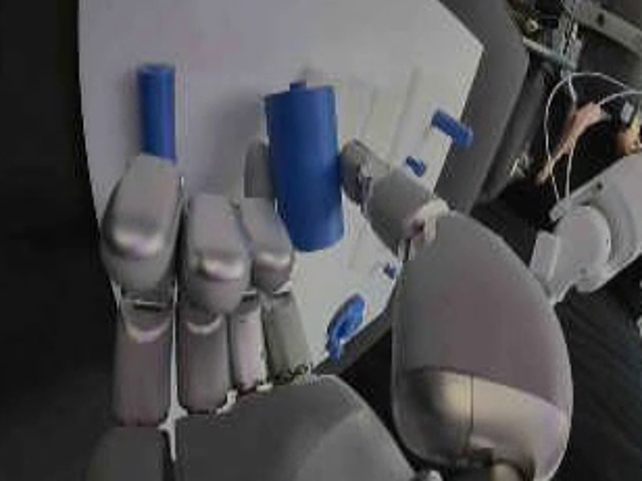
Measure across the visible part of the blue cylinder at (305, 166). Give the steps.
Real span ≈ 3.2 cm
Edge pixels: (272, 169), (339, 164)
Span in the image = √((339 − 272)² + (169 − 164)²) = 67 px
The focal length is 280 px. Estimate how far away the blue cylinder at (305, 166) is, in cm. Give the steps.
Depth = focal length × real span ÷ span in the image = 280 × 3.2 ÷ 67 = 13.4 cm
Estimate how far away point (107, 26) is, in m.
0.08
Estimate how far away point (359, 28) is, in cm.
16.0
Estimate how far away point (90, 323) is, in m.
0.13
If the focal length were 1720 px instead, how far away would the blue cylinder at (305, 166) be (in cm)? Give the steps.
Depth = focal length × real span ÷ span in the image = 1720 × 3.2 ÷ 67 = 82.1 cm
